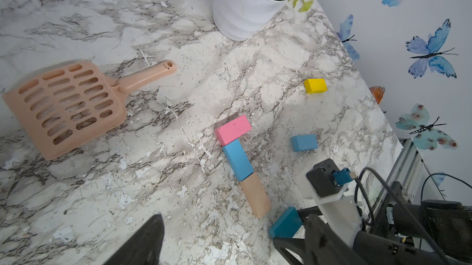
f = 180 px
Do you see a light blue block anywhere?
Yes
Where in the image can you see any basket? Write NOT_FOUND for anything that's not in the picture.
NOT_FOUND
